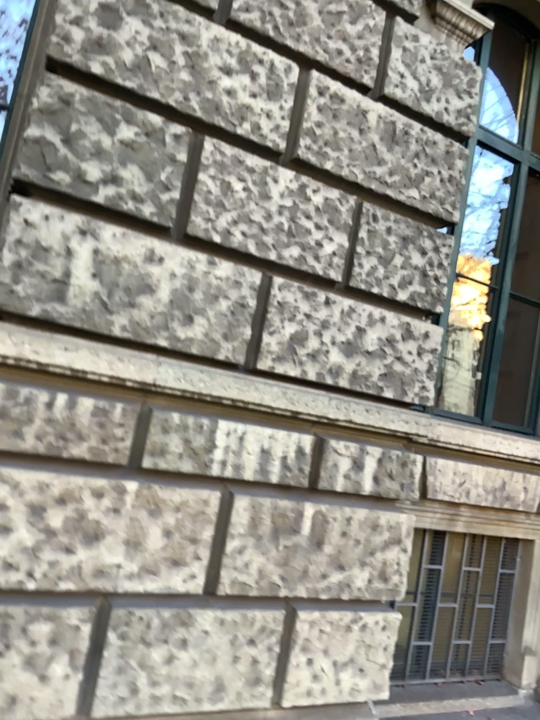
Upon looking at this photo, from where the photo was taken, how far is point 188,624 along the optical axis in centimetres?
260

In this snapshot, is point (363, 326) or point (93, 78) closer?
point (93, 78)

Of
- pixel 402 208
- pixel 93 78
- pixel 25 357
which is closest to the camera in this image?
pixel 25 357

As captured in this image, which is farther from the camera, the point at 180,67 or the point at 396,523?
the point at 396,523

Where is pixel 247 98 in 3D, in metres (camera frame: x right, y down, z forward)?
(-0.10, -1.17, 2.78)

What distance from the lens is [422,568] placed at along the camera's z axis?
3.86 metres

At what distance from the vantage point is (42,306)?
7.59ft

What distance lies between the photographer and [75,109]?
243 centimetres

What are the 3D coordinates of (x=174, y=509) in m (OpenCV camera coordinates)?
(-0.41, 0.67, 2.59)

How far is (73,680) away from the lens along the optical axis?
238 centimetres

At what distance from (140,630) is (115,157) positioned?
1.96 meters

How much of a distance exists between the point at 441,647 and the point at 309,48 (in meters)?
3.68

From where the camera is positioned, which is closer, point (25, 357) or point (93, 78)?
point (25, 357)

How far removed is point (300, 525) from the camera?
9.42 ft

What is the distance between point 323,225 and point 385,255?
1.30ft

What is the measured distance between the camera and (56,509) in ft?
7.71

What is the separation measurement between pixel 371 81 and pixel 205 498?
2.25 metres

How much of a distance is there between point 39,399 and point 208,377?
71 centimetres

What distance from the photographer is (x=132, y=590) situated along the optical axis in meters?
2.49

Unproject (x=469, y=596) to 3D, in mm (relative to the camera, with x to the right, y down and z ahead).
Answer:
(1354, 1647, 4062)

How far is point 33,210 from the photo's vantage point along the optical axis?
90.9 inches

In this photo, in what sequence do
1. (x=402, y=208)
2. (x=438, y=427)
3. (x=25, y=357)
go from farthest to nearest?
(x=438, y=427) > (x=402, y=208) > (x=25, y=357)

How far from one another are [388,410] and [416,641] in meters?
1.70
